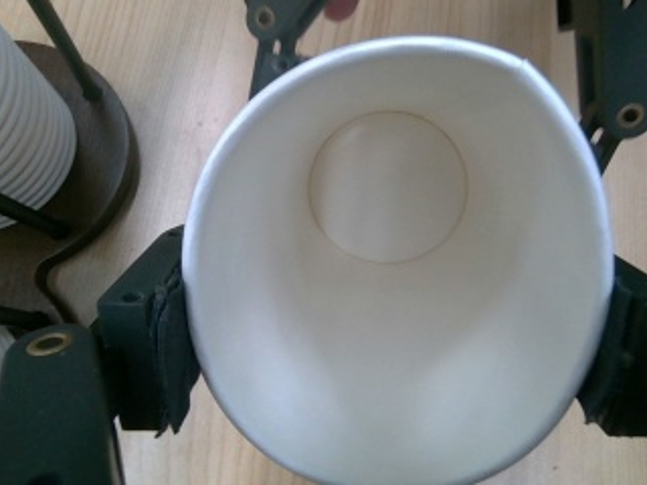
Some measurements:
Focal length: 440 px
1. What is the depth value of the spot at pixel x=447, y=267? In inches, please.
4.5 in
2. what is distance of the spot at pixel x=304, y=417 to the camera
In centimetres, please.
8.5 cm
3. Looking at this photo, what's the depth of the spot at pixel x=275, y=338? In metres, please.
0.092 m
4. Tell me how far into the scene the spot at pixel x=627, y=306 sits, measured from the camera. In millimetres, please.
66 mm
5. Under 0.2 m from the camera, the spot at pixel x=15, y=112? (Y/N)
Y
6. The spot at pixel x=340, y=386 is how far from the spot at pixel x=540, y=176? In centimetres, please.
5.6 cm
